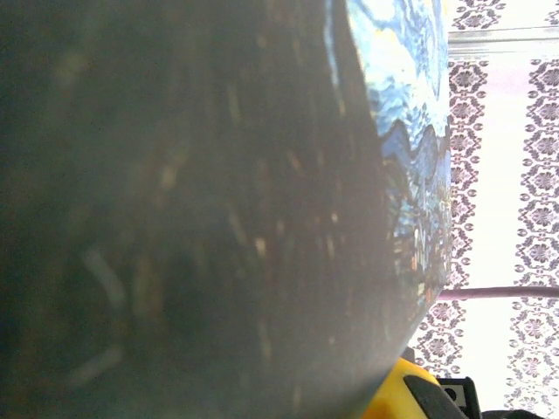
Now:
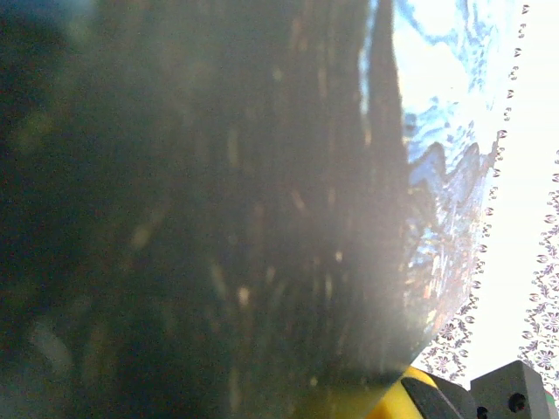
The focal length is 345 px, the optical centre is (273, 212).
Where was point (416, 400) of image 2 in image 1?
on the gripper
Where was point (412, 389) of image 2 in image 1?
on the gripper
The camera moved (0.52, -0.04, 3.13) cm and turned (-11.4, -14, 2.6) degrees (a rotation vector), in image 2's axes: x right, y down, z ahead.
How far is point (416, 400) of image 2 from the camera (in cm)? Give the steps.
Same point in image 1: it moves with the camera, so can't triangulate
Depth by eye ≈ 5.6 cm
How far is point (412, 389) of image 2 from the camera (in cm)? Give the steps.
Same point in image 1: it moves with the camera, so can't triangulate
Depth by eye ≈ 5.9 cm
